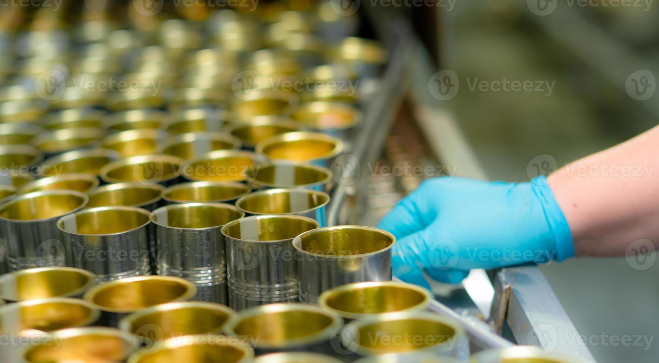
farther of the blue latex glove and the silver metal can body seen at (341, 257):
The blue latex glove
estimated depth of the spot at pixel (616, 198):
35.0 inches
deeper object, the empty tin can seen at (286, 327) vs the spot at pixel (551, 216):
The spot at pixel (551, 216)
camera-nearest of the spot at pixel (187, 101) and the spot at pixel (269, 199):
The spot at pixel (269, 199)
